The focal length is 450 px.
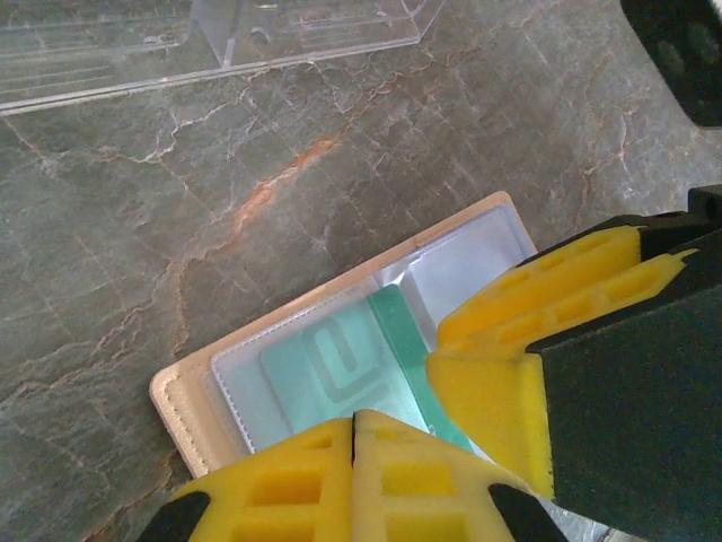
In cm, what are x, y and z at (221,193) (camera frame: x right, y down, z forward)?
(-4.1, -2.4, 13.6)

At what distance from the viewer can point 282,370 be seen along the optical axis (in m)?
0.132

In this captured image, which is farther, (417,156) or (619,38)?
(619,38)

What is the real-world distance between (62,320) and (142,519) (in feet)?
0.172

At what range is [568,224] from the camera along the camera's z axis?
0.223m

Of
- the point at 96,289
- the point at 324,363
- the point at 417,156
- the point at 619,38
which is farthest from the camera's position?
the point at 619,38

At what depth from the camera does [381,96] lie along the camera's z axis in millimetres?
180

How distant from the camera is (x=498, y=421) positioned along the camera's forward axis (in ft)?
0.321

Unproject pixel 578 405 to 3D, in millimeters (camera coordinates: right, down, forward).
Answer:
(43, 26, 85)

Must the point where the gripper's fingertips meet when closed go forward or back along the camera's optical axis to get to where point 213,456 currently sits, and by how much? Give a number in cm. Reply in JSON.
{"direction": "forward", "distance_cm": 2.4}

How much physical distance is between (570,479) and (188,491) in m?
0.074

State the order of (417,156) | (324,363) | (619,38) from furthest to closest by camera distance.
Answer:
(619,38) → (417,156) → (324,363)

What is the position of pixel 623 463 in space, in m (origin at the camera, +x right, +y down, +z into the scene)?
(0.052, 0.037, 0.085)

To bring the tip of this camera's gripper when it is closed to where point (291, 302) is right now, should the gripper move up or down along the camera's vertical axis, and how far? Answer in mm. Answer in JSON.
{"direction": "up", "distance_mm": 25}

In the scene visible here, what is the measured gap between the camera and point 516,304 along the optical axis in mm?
126

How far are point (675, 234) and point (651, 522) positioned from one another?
69mm

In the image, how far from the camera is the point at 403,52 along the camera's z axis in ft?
0.630

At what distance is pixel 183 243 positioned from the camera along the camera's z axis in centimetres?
12.7

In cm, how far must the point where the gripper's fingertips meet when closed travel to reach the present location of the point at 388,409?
5.3

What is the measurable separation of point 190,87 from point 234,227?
0.154 feet

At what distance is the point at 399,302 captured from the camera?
0.158 m

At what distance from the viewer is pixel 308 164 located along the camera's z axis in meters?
0.154

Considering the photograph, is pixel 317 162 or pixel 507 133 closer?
pixel 317 162

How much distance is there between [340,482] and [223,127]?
0.116 metres

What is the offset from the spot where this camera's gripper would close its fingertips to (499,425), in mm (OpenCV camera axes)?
(31, -1, 4)

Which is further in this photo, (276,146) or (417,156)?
(417,156)

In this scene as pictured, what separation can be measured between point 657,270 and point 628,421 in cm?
3.2
